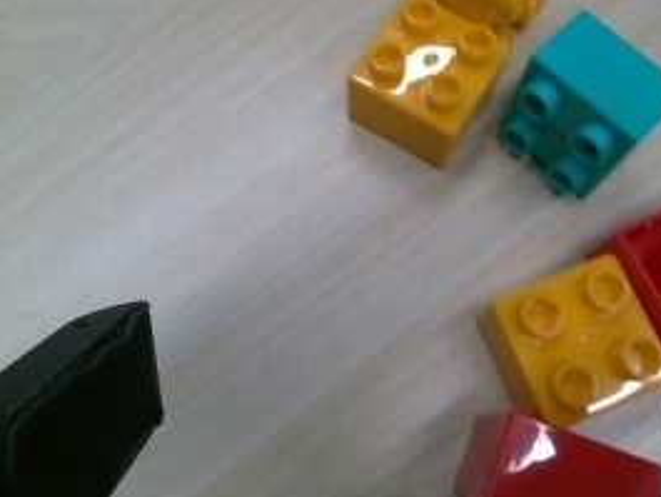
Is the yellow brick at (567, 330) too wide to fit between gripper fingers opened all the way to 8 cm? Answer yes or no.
No.

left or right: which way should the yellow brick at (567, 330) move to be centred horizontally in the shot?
Left.

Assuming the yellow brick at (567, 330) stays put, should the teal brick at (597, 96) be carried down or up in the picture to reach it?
Down.

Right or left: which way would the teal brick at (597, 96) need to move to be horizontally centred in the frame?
Left.

